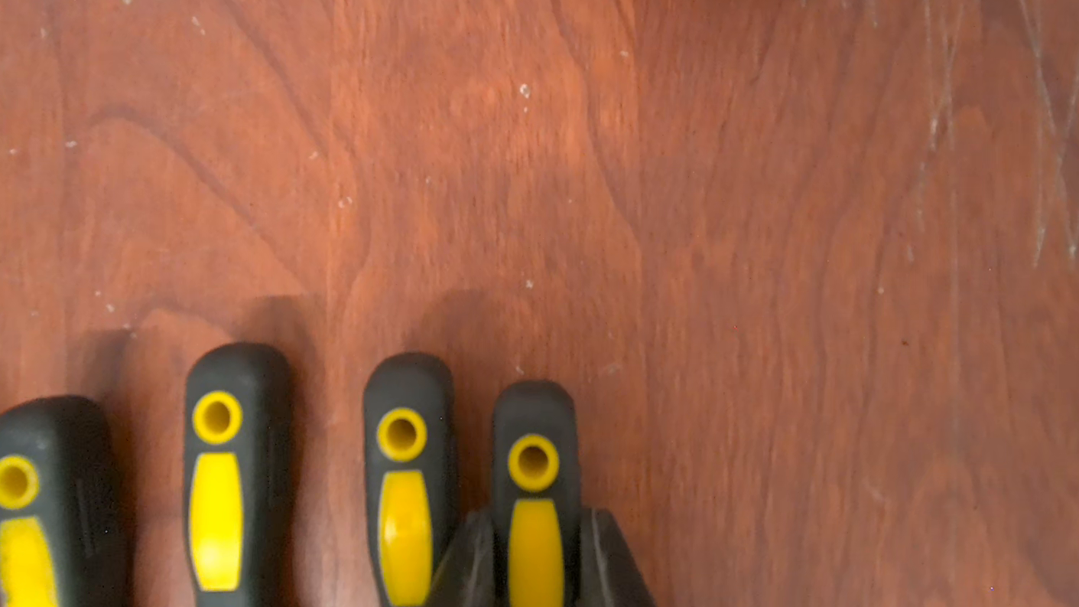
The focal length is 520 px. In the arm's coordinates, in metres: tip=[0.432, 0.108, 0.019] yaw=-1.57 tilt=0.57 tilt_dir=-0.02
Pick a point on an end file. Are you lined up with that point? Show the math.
End file: at (534, 563)
Where the gripper would land: (552, 550)
Offset right in the picture: about -0.003 m
Offset up in the picture: about 0.002 m
Picture right, in the arm's axes = (cos(yaw), sin(yaw)) = (cos(-1.57), sin(-1.57)) = (0.001, -1.000)
Picture up, in the arm's axes = (-sin(yaw), cos(yaw)) = (1.000, 0.001)
Move = offset right * picture right + offset up * picture up = -0.003 * (0.001, -1.000) + 0.002 * (1.000, 0.001) = (0.002, 0.003) m
New position = tip + move = (0.432, 0.108) + (0.002, 0.003) = (0.434, 0.111) m
Length of the move = sqrt(0.002^2 + 0.003^2) = 0.004 m
Lined up (within 0.02 m)? 0.004 < 0.02, so yes
